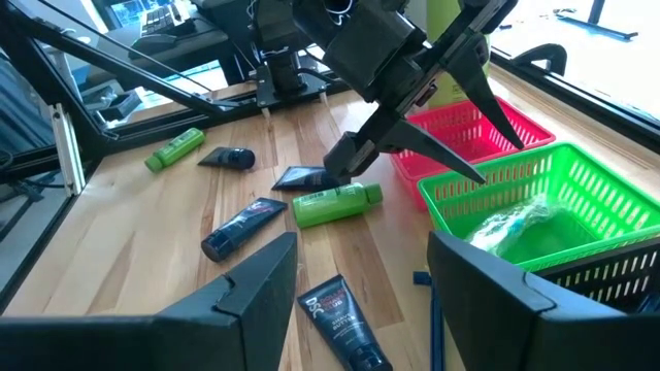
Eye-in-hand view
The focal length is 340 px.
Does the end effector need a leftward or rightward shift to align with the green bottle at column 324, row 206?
left
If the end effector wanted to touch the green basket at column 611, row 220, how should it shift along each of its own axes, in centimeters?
21.6 right, 6.7 down, 15.2 forward
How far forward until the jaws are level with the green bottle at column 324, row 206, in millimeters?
229
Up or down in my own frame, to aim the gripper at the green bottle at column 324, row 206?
down
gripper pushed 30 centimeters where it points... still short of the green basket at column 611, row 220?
no
